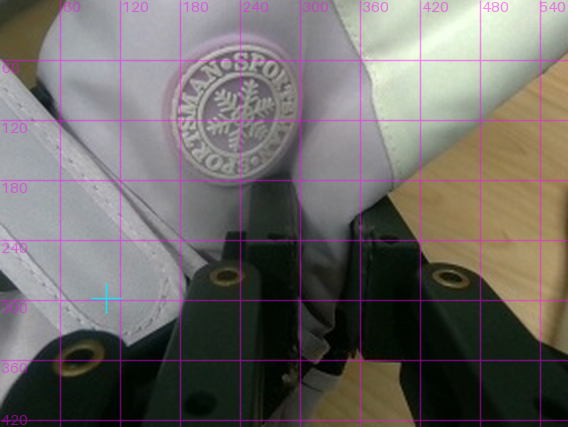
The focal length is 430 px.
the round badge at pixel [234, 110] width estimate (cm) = 2.5
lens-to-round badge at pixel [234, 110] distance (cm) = 8.4
